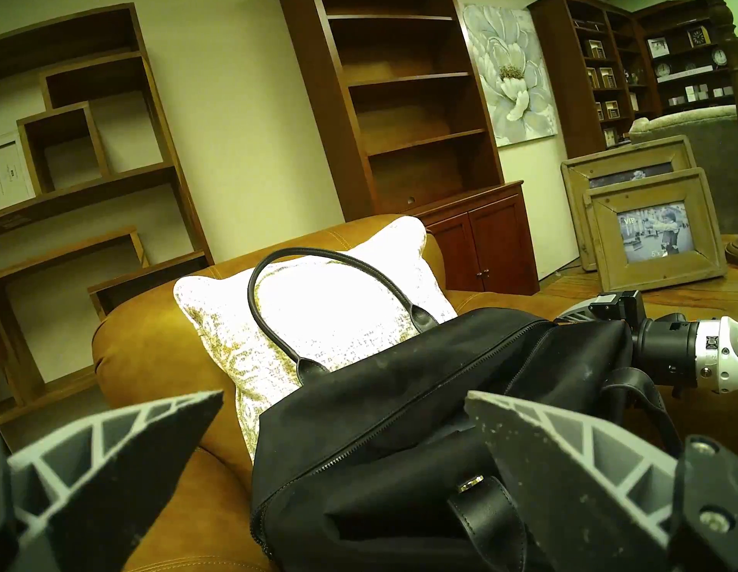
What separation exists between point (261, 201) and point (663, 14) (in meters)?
4.36

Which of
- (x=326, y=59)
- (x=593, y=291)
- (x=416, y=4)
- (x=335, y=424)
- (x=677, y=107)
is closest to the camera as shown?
(x=335, y=424)

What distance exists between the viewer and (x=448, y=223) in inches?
72.53

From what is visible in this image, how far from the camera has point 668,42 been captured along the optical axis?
3.18m

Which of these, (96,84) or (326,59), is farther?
(326,59)

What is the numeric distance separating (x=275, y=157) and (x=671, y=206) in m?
1.57

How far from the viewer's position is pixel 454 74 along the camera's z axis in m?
1.97

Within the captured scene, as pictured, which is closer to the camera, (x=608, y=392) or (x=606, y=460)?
(x=606, y=460)

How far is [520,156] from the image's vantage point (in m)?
2.75

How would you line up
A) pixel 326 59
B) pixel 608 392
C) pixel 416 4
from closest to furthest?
pixel 608 392 → pixel 326 59 → pixel 416 4

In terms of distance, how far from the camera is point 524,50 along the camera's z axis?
2.69 m

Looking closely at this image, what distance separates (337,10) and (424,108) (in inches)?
28.18

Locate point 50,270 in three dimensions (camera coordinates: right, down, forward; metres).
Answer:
(-1.269, -0.069, 1.295)

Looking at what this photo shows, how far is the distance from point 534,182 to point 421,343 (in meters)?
2.83

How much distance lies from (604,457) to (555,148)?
11.295 feet

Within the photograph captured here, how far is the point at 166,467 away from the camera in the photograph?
0.08 meters

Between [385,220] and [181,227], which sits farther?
[181,227]

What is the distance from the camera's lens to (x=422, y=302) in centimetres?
56.1

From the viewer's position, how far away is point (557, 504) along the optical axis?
7.7 cm

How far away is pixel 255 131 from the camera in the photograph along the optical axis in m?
1.73

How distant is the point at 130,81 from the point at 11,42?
0.49 meters

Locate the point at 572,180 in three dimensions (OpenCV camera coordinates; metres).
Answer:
(0.590, -0.304, 1.062)

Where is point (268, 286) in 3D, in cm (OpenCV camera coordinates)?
(-14.7, -0.1, 54.4)
